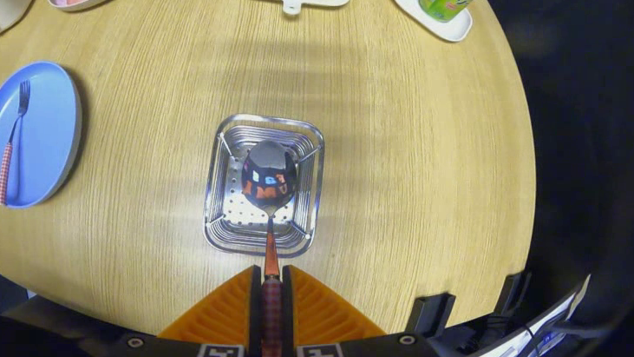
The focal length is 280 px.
Find the depth of the blue plate @ (54,117). (Unit: cm)
Answer: About 22 cm.
Say which is nearer to the lens: the square metal cutlery holder @ (222,225) or the round wooden table @ (412,151).
Answer: The square metal cutlery holder.
Judge whether the surface at (192,201) lies more than 20 cm away from the camera.
Answer: Yes.
